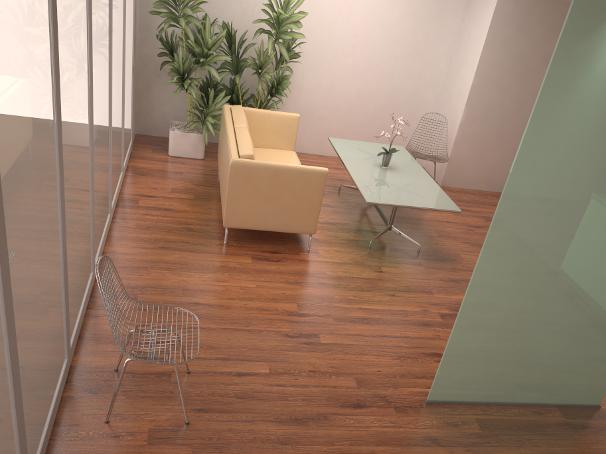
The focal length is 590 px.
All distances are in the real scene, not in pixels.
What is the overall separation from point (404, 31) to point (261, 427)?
19.0 ft

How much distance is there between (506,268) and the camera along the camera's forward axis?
133 inches

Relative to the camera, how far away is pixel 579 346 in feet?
12.3

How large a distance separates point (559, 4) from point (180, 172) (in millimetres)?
4770

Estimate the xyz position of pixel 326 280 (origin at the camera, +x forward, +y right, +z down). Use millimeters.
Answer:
(5053, 201, 460)

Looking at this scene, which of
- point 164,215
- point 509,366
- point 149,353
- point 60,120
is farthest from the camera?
point 164,215

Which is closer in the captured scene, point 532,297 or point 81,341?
point 532,297

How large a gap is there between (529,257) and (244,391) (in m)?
1.89

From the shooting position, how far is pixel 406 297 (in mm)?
5018

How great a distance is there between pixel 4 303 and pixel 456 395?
9.29ft

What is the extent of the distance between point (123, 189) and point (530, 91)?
502cm

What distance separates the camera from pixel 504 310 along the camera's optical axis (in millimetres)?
3522

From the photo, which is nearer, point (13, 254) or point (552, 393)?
point (13, 254)

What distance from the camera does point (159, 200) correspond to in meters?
5.95

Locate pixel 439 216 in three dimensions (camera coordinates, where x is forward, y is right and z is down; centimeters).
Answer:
(686, 159, -12)

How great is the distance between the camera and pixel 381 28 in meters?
7.56

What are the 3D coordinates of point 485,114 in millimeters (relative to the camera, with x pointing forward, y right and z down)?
(7504, 2280, -1389)

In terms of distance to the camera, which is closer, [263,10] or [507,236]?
[507,236]

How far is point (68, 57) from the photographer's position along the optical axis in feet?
9.97

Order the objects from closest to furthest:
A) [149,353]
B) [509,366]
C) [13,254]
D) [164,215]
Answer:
[13,254], [149,353], [509,366], [164,215]

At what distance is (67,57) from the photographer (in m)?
3.02

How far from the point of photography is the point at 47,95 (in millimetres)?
2624

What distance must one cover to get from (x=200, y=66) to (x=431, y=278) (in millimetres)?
3820
